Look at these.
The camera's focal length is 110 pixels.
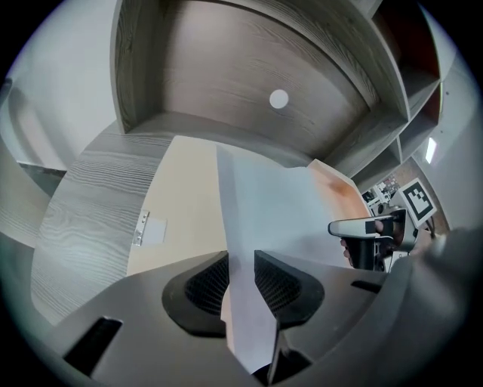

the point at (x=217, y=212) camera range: 13.9cm
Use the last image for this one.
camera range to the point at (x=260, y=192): 16.9cm
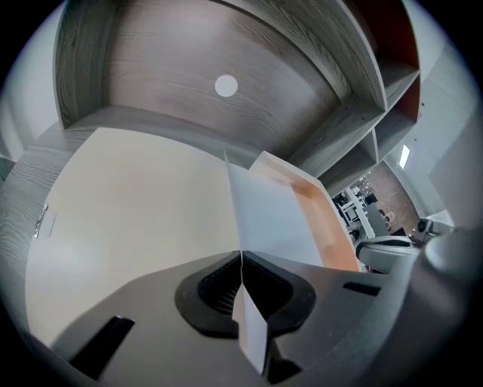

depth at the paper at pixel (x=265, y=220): 18.4cm
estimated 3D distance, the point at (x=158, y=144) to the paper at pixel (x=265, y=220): 21.4cm
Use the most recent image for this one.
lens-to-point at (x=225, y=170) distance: 19.2cm
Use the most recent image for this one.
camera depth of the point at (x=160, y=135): 17.5cm
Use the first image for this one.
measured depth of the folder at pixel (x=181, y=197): 13.1cm
